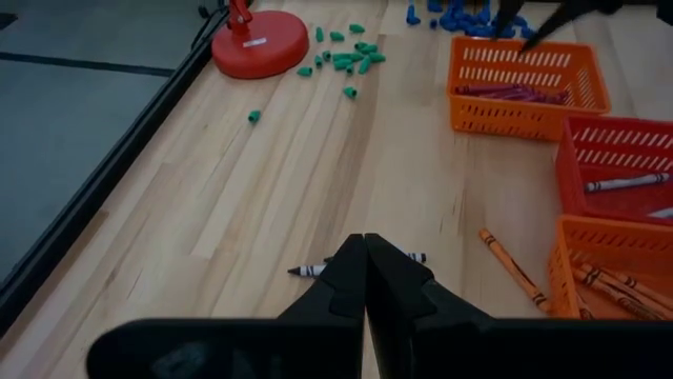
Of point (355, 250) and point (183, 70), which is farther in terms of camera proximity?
point (183, 70)

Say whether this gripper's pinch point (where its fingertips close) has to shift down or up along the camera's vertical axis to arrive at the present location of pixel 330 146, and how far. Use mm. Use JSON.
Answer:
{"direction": "up", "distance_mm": 73}

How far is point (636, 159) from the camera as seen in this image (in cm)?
33.2

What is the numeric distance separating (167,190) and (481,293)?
0.341m

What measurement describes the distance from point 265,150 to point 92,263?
0.212 m

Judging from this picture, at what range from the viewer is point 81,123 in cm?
182.3

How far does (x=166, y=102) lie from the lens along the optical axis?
1.496ft

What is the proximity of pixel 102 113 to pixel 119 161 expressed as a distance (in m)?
1.845

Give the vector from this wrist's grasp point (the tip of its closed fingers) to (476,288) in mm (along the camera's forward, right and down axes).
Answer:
(182, 109, 64)

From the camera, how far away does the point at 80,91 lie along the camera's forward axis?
1999 mm

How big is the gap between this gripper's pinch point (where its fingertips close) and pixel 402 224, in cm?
23.0

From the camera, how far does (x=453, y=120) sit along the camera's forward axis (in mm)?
381

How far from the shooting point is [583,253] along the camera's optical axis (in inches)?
11.00

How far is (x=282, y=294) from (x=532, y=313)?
211mm

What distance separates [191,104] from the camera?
0.468 metres

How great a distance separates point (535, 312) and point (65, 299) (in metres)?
0.421

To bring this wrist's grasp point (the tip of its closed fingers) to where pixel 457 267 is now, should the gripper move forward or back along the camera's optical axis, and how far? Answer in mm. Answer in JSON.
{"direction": "forward", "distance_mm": 194}

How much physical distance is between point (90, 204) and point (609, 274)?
50.6 centimetres

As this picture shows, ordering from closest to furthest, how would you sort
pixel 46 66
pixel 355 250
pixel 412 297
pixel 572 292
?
pixel 412 297 → pixel 355 250 → pixel 572 292 → pixel 46 66

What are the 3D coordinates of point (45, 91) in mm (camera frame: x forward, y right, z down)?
(2018, -1755, -608)

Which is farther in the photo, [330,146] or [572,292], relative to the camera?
[330,146]

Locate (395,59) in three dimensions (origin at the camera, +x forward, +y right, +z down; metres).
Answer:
(0.486, 0.082, -0.190)

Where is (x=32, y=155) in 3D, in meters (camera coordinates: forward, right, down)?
(1.702, -1.550, -0.189)

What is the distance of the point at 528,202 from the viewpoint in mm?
334

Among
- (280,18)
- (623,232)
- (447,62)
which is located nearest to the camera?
(623,232)

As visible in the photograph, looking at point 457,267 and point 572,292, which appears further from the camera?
point 457,267

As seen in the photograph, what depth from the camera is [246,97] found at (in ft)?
1.533
